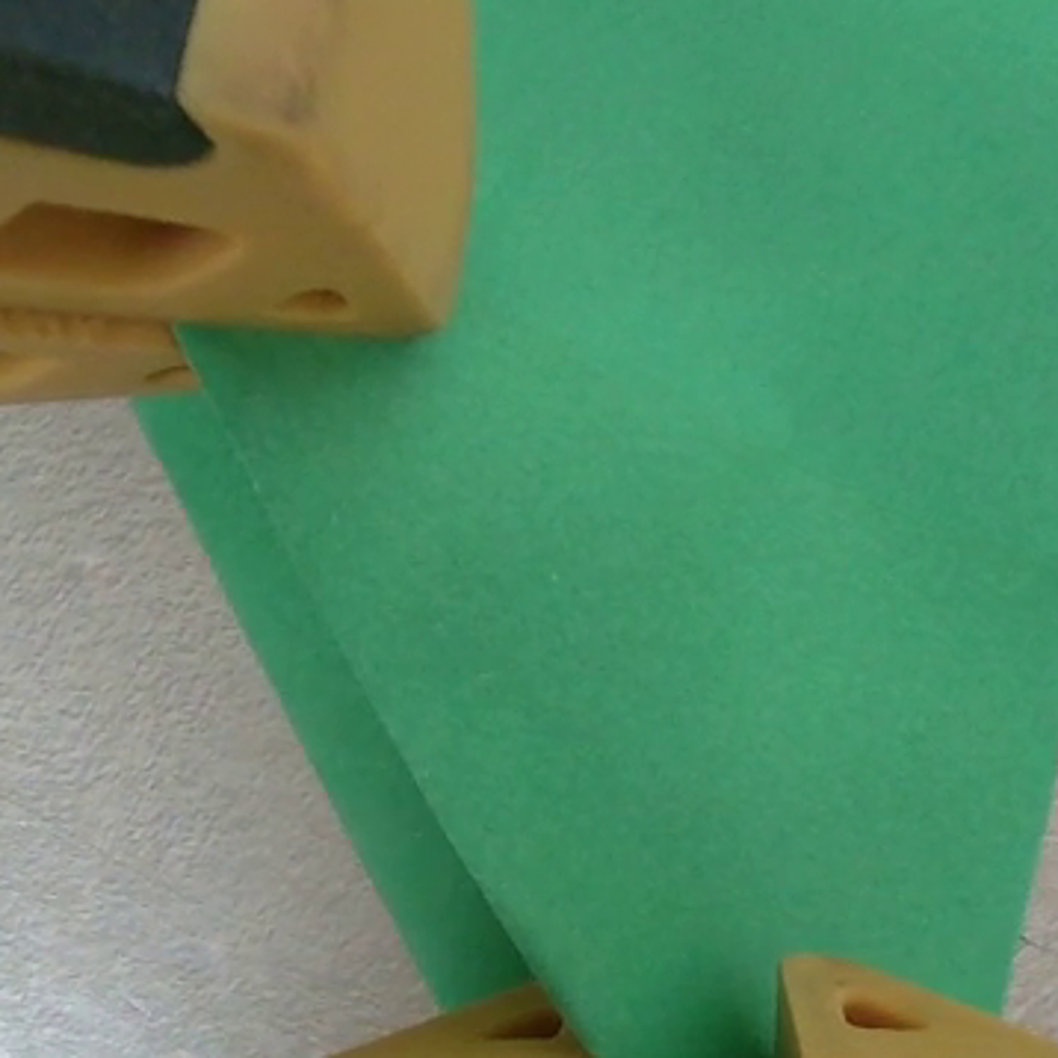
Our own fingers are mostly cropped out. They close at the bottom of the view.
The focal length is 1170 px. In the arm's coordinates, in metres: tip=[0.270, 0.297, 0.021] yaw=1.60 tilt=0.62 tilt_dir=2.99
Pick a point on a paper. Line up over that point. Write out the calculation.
Paper: pixel (766, 486)
Where the gripper would land: (707, 1015)
Offset right in the image ≈ 0.005 m
Offset up in the image ≈ 0.044 m
Image right, in the arm's axes = (cos(yaw), sin(yaw)) = (cos(1.60), sin(1.60)) = (-0.029, 1.000)
Image up, in the arm's axes = (-sin(yaw), cos(yaw)) = (-1.000, -0.029)
Move = offset right × image right + offset up × image up = 0.005 × (-0.029, 1.000) + 0.044 × (-1.000, -0.029) = (-0.044, 0.004) m
Goal = tip + move = (0.270, 0.297) + (-0.044, 0.004) = (0.226, 0.301) m
Length of the move = √((-0.044)² + 0.004²) = 0.044 m
Already lined up (within 0.02 m)? 0.044 ≥ 0.02, so no
